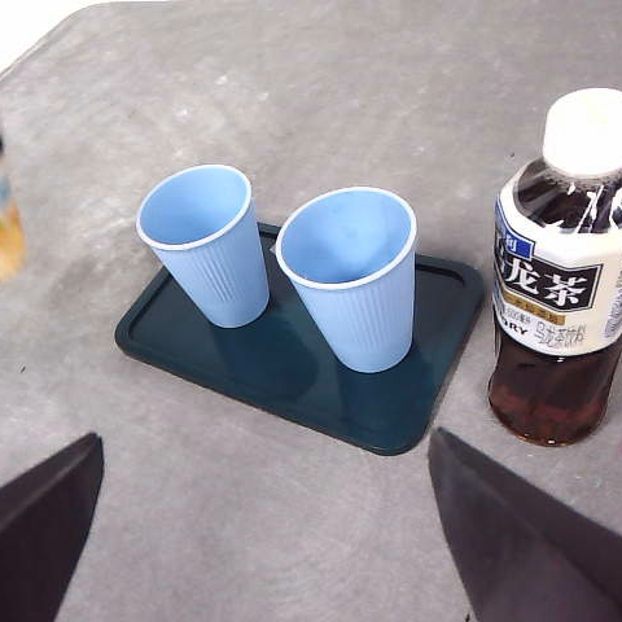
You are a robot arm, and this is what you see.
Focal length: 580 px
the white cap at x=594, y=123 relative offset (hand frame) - Right by 11 centimeters, up by 6 centimeters, forward by 11 centimeters.
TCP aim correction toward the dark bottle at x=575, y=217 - Right by 12 centimeters, up by 2 centimeters.
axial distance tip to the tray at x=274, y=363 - 28 centimeters.
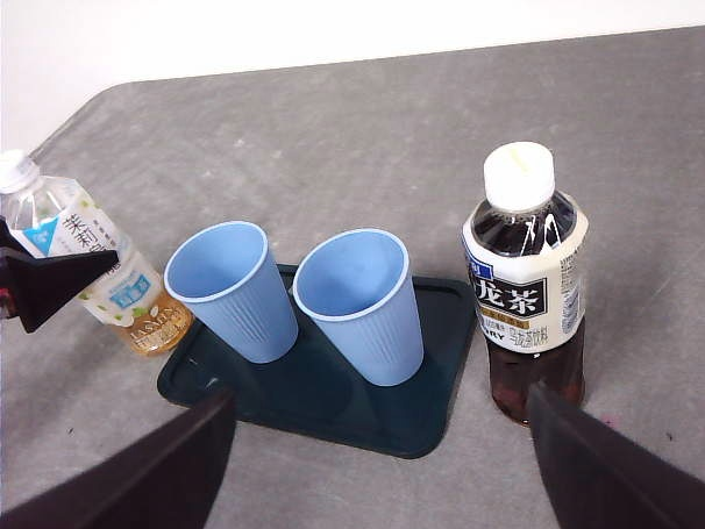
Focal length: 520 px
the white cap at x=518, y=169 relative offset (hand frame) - Right by 6 centimeters, up by 3 centimeters, forward by 13 centimeters.
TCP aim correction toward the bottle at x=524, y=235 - Right by 7 centimeters, up by 0 centimeters.
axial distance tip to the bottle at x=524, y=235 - 13 centimeters.
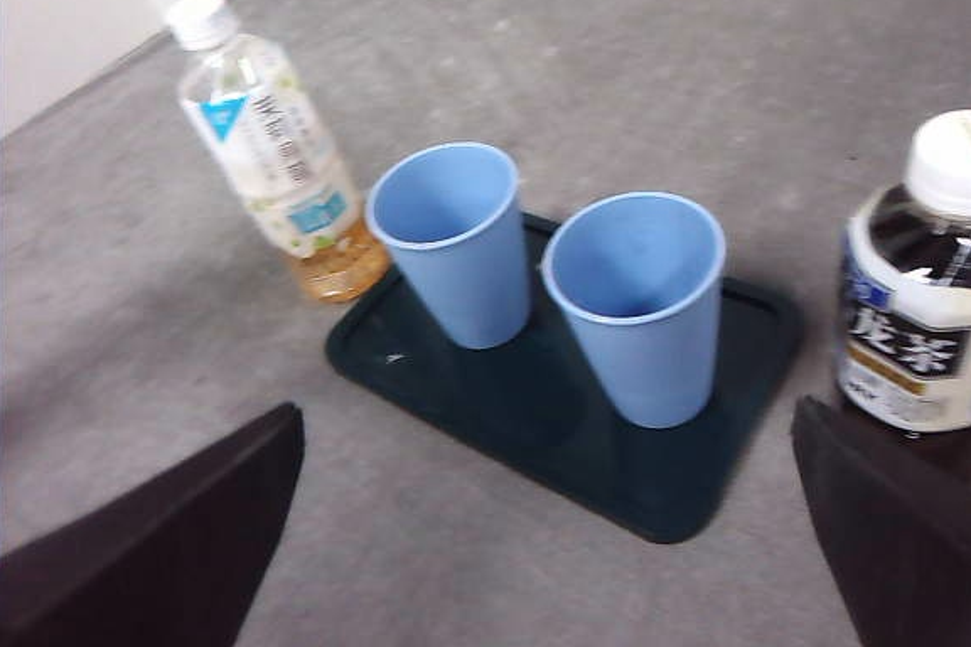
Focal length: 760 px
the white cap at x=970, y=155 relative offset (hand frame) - Right by 12 centimeters, up by 2 centimeters, forward by 11 centimeters.
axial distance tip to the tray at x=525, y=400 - 26 centimeters.
